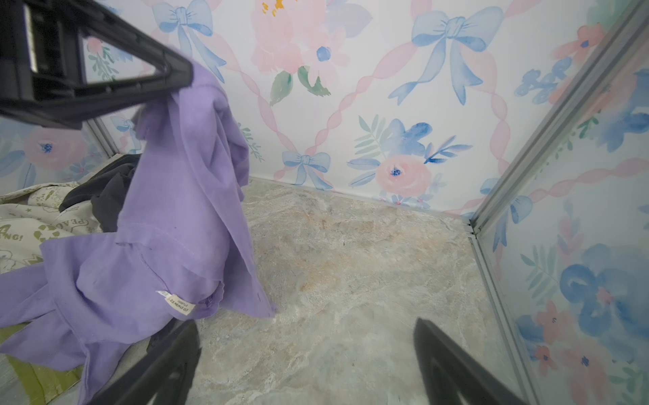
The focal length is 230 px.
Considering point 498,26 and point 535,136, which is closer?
point 498,26

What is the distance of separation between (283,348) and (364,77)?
531mm

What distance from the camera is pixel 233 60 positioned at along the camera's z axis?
21.03 inches

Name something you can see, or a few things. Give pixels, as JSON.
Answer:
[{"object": "small white label", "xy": [174, 302]}]

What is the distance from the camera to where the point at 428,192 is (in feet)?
2.08

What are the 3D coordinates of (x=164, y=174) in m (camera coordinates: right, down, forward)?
(-0.113, -0.020, 0.180)

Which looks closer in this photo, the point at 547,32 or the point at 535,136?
the point at 547,32

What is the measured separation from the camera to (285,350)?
393 millimetres

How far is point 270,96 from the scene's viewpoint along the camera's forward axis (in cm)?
56.8

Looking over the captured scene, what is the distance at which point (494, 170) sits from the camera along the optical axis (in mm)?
555

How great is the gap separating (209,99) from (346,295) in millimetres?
421

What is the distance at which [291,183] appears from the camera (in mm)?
722

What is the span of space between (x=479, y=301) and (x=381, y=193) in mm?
329

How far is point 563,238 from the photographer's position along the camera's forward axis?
1.361 feet

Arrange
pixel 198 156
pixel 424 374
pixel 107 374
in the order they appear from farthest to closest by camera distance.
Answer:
1. pixel 107 374
2. pixel 198 156
3. pixel 424 374

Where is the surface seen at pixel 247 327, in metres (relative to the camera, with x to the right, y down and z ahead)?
(-0.111, 0.215, 0.416)

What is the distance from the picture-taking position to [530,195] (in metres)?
0.51

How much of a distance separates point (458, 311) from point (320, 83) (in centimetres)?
53.7
